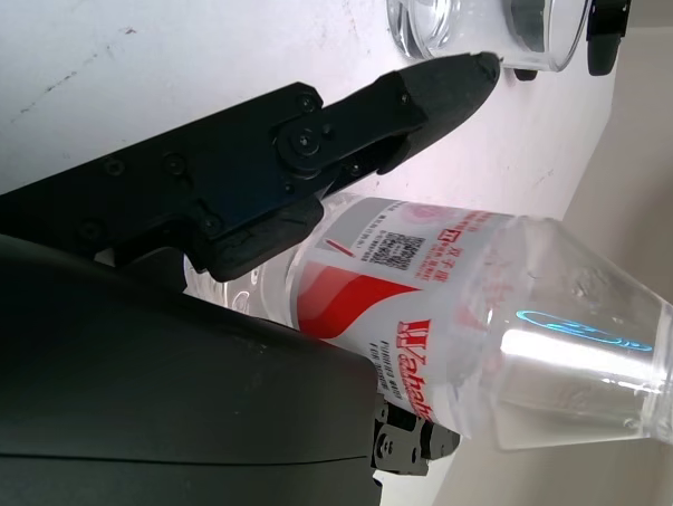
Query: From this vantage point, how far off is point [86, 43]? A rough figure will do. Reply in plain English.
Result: That's 5 inches.
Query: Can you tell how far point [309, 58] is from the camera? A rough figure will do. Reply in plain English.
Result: Roughly 7 inches from the viewpoint.
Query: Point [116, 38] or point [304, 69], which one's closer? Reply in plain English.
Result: Closer: point [116, 38]
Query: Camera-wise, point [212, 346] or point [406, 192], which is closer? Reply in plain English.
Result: It looks like point [212, 346] is nearer.
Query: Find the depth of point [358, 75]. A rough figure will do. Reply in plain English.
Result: It's about 8 inches away.
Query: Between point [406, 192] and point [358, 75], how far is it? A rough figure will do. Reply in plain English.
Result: ~4 inches
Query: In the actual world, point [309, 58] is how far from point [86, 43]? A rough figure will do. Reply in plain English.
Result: It's about 4 inches.
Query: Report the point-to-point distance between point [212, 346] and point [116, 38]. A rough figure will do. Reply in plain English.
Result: That's roughly 4 inches.
